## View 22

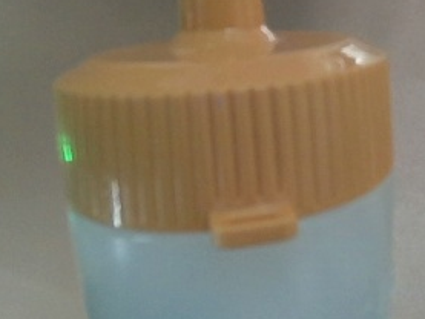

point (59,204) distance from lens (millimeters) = 418
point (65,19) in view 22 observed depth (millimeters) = 320
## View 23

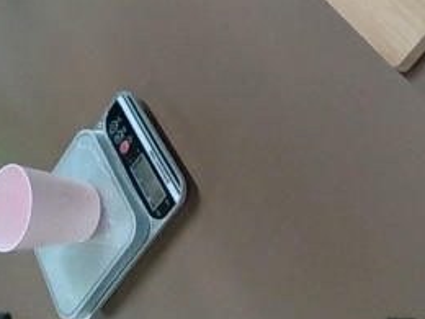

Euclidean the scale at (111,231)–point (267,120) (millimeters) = 184
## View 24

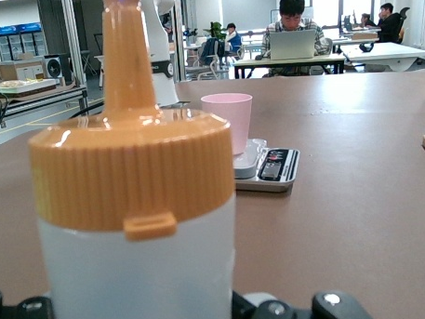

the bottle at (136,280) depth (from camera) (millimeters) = 78
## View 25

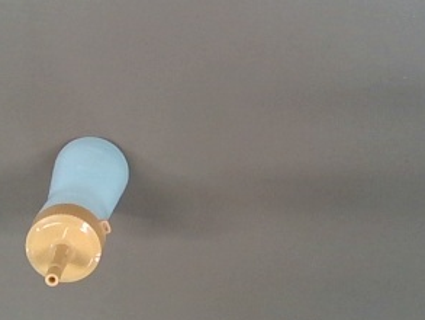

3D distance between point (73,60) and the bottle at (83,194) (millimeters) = 141
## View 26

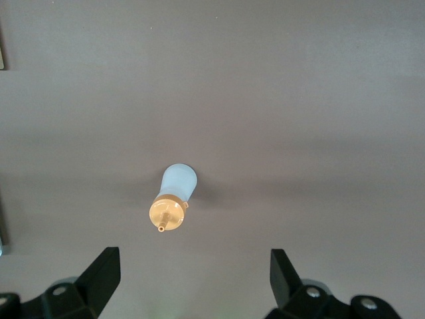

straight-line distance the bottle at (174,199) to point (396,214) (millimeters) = 492
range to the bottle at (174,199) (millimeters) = 391
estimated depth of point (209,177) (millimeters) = 536
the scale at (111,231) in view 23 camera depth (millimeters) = 599
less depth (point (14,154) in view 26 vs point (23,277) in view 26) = point (14,154) in view 26
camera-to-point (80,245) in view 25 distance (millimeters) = 381
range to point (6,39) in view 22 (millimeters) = 342
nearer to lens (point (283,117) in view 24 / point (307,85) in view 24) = point (283,117) in view 24
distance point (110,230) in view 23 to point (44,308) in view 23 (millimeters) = 186
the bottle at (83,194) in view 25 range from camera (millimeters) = 420
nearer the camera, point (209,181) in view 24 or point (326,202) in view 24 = point (209,181) in view 24
